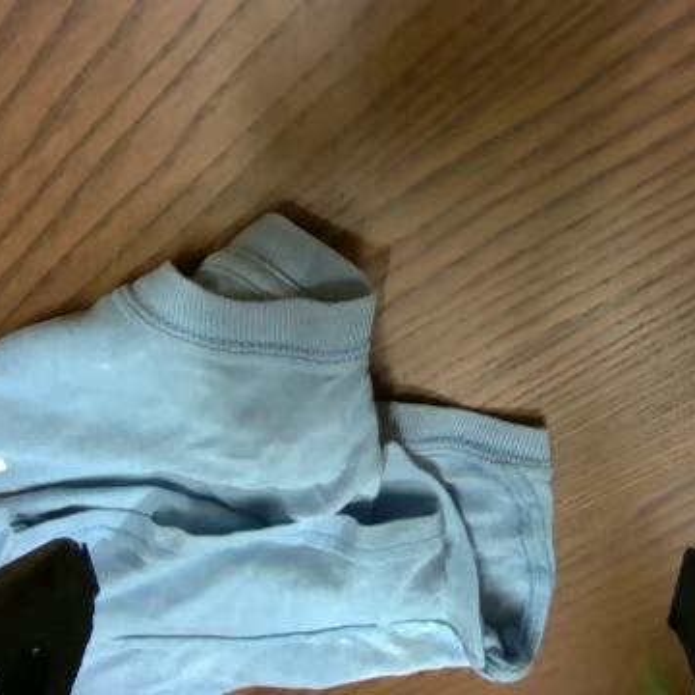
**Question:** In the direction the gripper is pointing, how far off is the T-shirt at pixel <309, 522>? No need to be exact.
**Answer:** roughly 11 cm

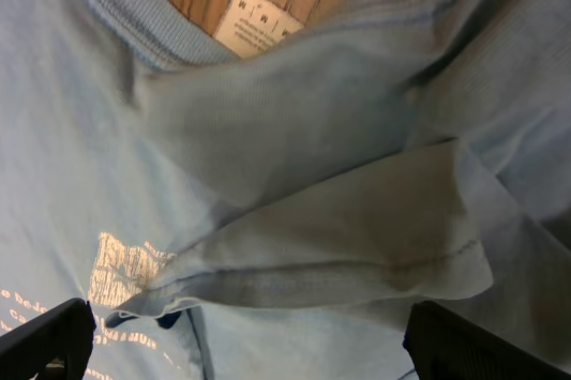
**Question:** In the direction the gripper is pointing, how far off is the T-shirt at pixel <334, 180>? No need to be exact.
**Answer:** roughly 4 cm

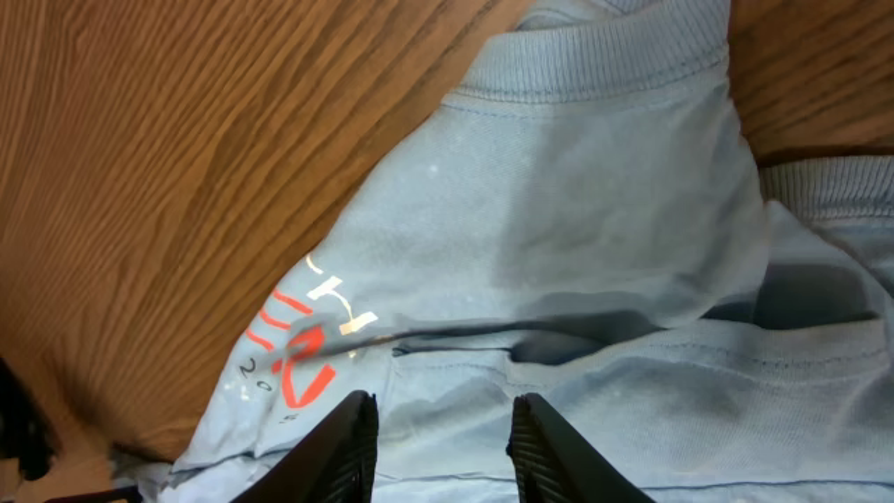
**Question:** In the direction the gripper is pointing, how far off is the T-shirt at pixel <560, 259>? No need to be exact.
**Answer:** roughly 7 cm

